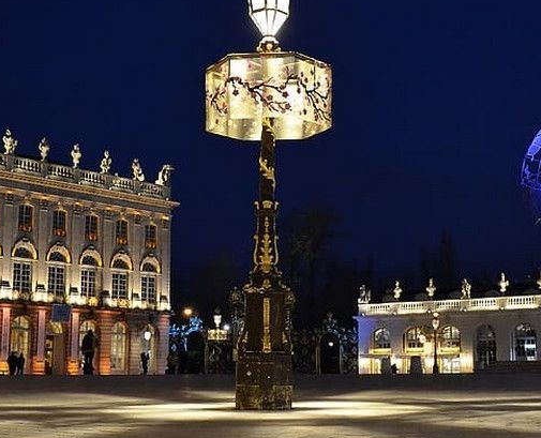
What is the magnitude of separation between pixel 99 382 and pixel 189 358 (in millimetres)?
25213

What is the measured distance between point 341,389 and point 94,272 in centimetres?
5013

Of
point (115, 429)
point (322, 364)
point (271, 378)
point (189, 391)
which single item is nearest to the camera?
point (115, 429)

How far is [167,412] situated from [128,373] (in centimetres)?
6052

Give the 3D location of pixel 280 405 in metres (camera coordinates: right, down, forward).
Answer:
(0.13, 2.60, 15.10)

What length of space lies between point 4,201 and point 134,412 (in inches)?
2199

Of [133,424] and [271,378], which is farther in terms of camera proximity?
[271,378]

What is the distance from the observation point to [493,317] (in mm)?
75915

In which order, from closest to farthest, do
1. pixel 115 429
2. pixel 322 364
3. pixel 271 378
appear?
pixel 115 429 < pixel 271 378 < pixel 322 364

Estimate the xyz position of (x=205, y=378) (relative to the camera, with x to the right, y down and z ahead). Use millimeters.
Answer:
(-2281, 5564, 37691)

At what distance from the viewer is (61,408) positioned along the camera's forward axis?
15.7m

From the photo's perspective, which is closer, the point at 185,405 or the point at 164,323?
the point at 185,405

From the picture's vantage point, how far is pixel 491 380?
1278 inches

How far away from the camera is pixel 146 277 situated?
76.9m

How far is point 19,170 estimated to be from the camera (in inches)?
2725

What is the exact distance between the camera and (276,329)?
15.4 metres

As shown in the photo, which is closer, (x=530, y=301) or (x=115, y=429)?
(x=115, y=429)

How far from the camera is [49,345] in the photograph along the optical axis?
69.5m

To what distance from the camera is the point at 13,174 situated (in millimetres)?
68646

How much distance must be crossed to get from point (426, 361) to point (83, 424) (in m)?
69.1

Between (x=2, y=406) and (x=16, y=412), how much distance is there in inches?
87.9

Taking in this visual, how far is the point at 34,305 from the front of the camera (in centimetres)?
6860

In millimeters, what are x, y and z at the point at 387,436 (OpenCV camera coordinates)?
(1083, 2018, 10071)
